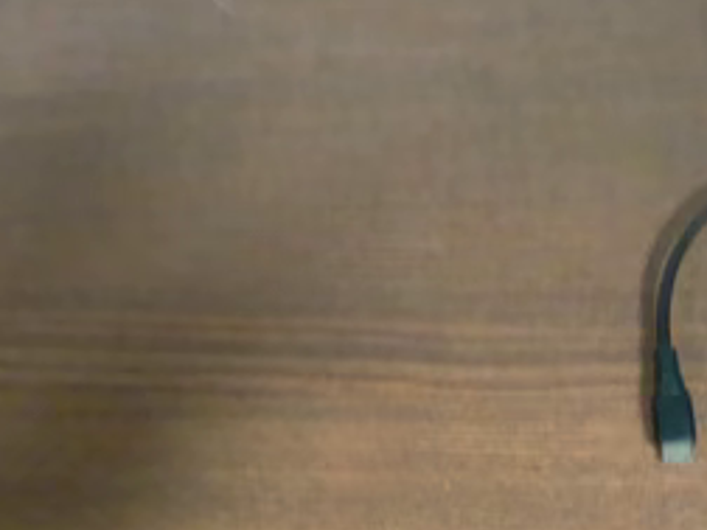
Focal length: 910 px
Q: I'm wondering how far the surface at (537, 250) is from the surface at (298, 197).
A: I get 113 millimetres.
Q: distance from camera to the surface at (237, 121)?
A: The depth is 456 millimetres.
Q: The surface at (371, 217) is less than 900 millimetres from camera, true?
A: Yes.
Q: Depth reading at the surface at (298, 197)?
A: Estimated at 427 millimetres.
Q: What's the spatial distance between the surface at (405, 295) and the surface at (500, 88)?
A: About 119 millimetres.
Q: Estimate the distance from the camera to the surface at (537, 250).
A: I'd say 391 millimetres.
